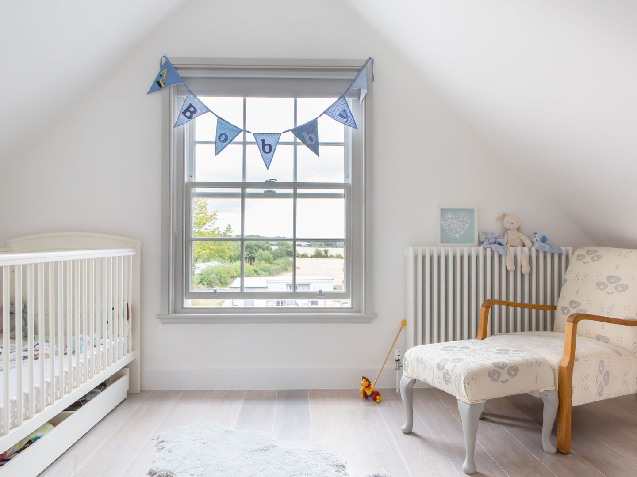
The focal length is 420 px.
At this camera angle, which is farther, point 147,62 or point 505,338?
point 147,62

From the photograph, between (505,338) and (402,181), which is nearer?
(505,338)

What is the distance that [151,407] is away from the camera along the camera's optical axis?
2.21 metres

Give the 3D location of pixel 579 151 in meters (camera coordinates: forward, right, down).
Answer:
(2.04, 1.28, -0.43)

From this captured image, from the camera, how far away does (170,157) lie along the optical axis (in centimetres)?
248

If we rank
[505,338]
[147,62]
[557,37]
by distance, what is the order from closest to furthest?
[557,37]
[505,338]
[147,62]

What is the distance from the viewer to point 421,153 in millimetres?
2588

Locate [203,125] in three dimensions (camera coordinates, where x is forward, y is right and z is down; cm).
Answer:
(263, -73, -72)

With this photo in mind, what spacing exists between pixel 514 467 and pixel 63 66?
2.77 meters

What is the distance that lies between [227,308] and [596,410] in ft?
6.89

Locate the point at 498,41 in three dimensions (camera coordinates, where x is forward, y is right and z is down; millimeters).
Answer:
(1828, 794, -868)

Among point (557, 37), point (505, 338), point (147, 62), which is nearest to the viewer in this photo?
point (557, 37)

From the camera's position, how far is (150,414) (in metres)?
2.12

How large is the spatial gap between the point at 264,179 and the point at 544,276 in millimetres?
1827

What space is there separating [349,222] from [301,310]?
625 millimetres

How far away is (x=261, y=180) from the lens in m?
2.62

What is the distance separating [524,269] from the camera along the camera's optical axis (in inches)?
97.5

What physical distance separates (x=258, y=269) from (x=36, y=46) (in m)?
1.58

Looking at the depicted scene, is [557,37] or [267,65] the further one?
[267,65]

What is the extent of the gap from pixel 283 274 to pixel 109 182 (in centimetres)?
118

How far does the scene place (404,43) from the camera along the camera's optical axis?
241 centimetres

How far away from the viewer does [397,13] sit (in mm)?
2204

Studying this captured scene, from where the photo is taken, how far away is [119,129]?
2490 mm
